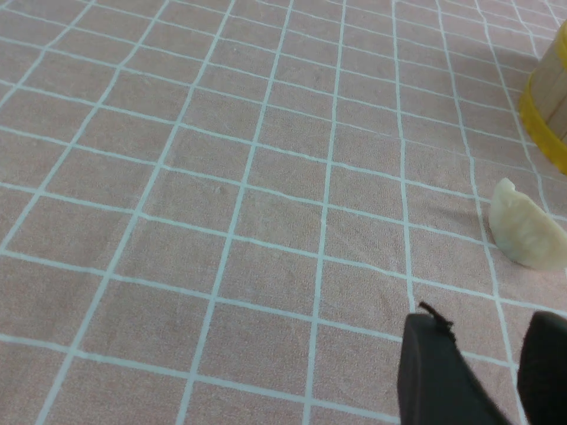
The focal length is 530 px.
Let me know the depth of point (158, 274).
approx. 25.7 cm
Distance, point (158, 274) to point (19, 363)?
approx. 7.1 cm
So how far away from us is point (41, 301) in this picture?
approx. 23.2 cm
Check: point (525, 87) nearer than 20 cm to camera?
no
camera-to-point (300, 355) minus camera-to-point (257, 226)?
approx. -5.2 cm
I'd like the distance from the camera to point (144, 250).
approx. 26.5 cm
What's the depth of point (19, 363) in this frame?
approx. 21.0 cm
